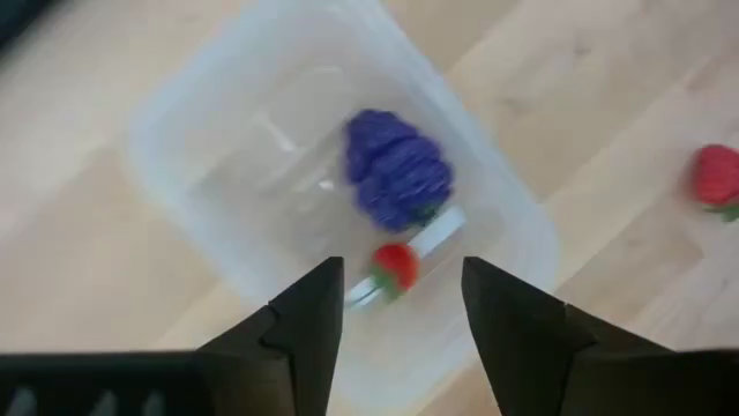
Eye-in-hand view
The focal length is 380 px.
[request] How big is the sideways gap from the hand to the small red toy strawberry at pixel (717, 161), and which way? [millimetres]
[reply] The side-to-side move that centers the gripper on the small red toy strawberry at pixel (717, 161) is 182 mm right.
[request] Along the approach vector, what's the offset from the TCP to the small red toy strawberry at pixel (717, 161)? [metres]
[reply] Depth-wise, along the approach, the small red toy strawberry at pixel (717, 161) lies in front of the fingers by 0.108 m.
